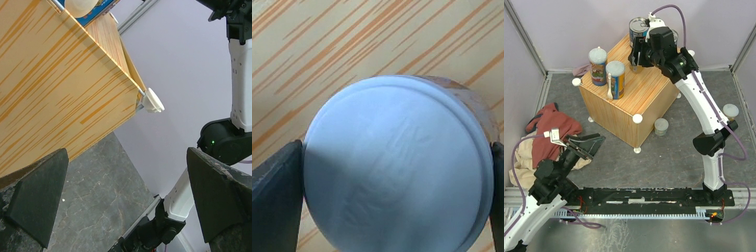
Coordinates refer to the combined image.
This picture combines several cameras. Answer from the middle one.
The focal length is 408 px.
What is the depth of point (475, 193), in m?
0.124
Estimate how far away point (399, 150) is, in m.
0.128
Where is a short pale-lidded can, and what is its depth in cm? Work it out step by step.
Location: (399, 172)
Endpoints: (303, 167), (494, 183)
Size in the image = √((494 − 303)² + (183 − 167)²) = 192 px
True size ≈ 6.3 cm
Distance from the camera = focal length × true size / size in the image = 408 × 6.3 / 192 = 13.4 cm
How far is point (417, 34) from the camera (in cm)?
24.0
